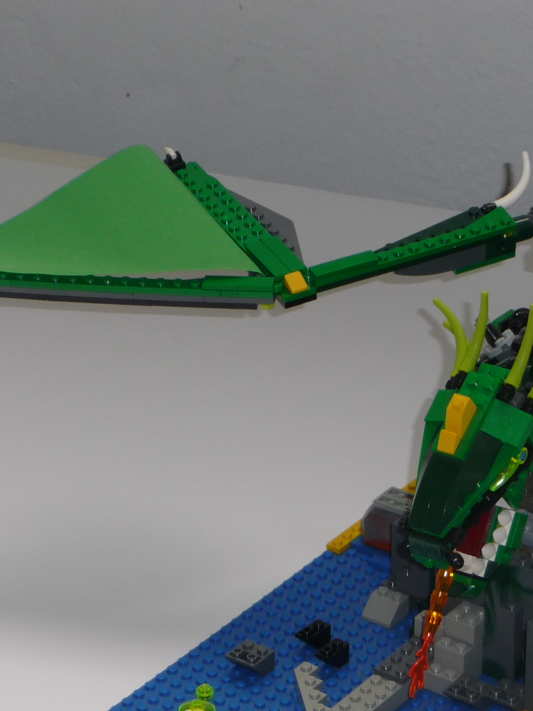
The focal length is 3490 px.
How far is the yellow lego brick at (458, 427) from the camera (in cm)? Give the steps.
Edge pixels: (467, 396), (442, 452)
Actual size ≈ 2.7 cm
Size in pixels = sqrt((467 - 442)^2 + (452 - 396)^2) = 61 px
Distance = focal length * actual size / size in pixels = 3490 * 2.7 / 61 = 154.5 cm
